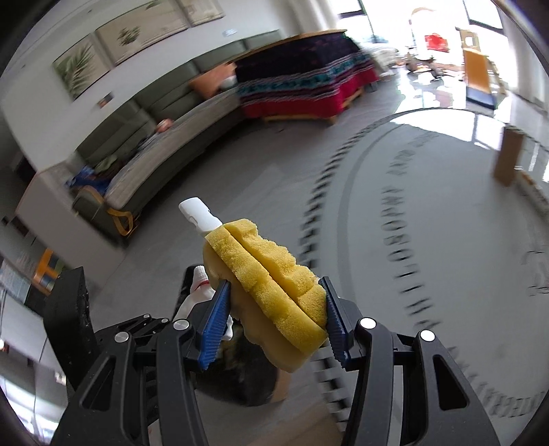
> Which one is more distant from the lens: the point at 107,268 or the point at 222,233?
In this photo, of the point at 107,268 and the point at 222,233, the more distant one is the point at 107,268.
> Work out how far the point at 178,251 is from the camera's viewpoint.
From the viewpoint of this photo, the point at 178,251 is 104.8 cm away.
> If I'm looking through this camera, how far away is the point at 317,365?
The z-distance from the camera to the point at 317,365 is 17.2 cm.
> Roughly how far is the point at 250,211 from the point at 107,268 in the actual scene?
As the crow flies, the point at 250,211 to the point at 107,268 is 120.7 cm.
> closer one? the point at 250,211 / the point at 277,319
Of the point at 250,211 and the point at 277,319, nearest the camera position is the point at 277,319.
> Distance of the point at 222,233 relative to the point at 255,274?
Straight-line distance, the point at 255,274 to the point at 222,233: 3.4 cm.
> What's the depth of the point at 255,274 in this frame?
The point at 255,274 appears at a camera distance of 10.6 cm.
